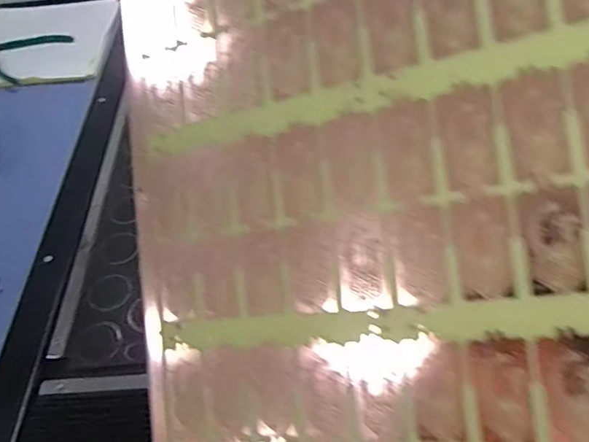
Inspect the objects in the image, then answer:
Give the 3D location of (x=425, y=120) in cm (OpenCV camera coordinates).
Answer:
(5.7, -4.3, 23.7)

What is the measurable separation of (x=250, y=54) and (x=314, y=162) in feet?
0.22

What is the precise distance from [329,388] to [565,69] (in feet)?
0.54

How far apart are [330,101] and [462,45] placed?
0.06m

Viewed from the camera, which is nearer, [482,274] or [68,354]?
[482,274]

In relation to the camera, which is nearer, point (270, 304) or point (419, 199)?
point (419, 199)

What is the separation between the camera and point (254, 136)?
282 millimetres

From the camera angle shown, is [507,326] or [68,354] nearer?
[507,326]

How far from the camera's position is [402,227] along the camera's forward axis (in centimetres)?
23.9

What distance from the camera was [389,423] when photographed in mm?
240

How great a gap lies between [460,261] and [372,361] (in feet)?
0.20

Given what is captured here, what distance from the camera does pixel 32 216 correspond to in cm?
59.6

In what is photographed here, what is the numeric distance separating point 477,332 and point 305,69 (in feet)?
0.47

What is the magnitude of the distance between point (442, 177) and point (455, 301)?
52 mm

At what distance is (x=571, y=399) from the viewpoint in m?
0.21

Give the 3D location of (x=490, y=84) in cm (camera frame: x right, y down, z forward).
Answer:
(8.1, -5.6, 22.6)

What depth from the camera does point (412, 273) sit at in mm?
238

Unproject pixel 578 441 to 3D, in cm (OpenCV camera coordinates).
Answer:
(10.8, 8.4, 20.9)

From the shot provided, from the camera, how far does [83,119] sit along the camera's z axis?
2.442 feet

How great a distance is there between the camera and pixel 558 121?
0.21 m

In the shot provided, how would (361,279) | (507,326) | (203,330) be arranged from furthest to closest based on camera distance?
1. (203,330)
2. (361,279)
3. (507,326)

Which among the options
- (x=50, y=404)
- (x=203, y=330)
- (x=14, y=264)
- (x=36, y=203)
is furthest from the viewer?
(x=36, y=203)

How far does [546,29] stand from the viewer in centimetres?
21.8
